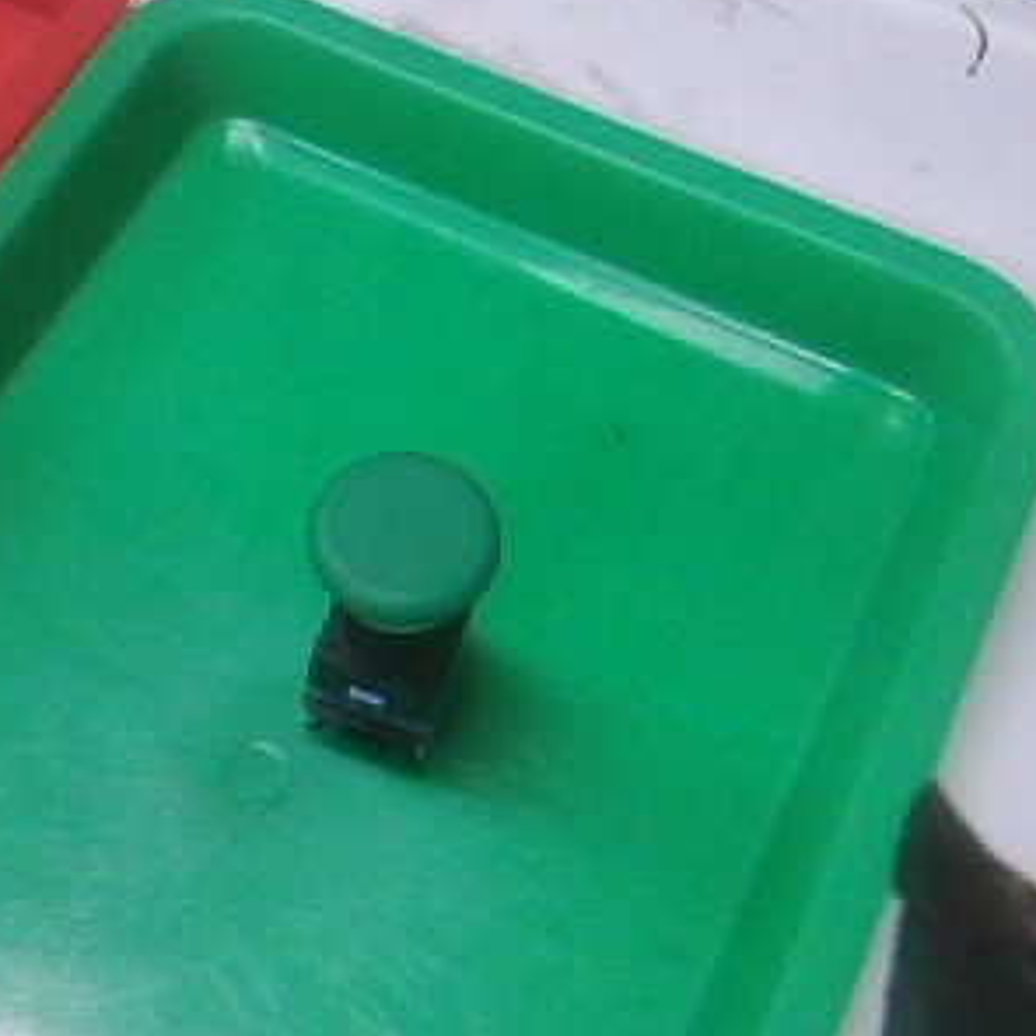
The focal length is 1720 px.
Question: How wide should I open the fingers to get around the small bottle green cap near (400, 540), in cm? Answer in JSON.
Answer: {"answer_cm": 3.6}

